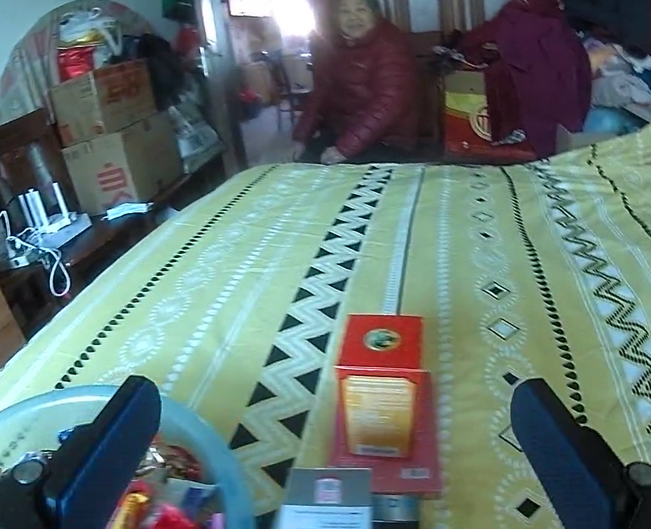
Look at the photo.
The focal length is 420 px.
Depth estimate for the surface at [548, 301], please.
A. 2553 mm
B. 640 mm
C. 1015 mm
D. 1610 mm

B

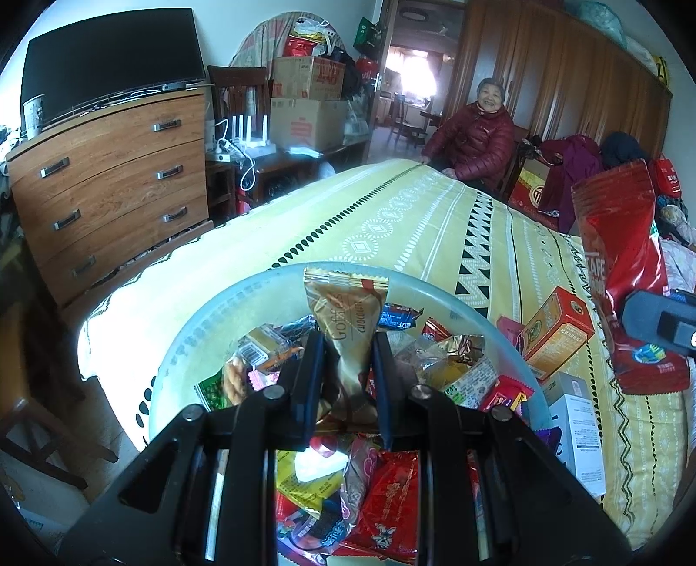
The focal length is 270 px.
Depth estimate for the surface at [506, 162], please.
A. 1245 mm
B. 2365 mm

A

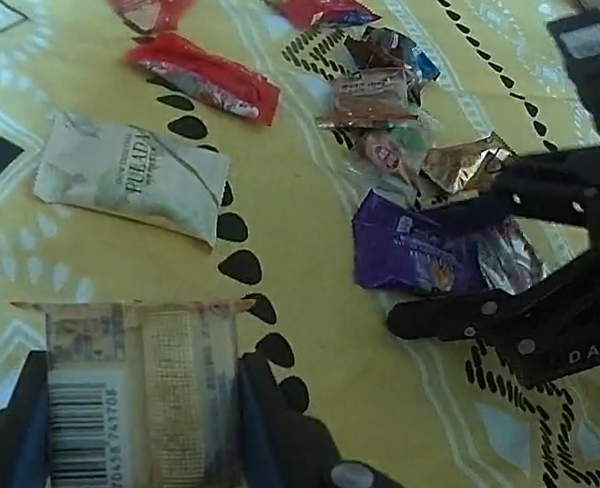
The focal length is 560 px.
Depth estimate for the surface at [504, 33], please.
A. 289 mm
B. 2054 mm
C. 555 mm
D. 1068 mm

C

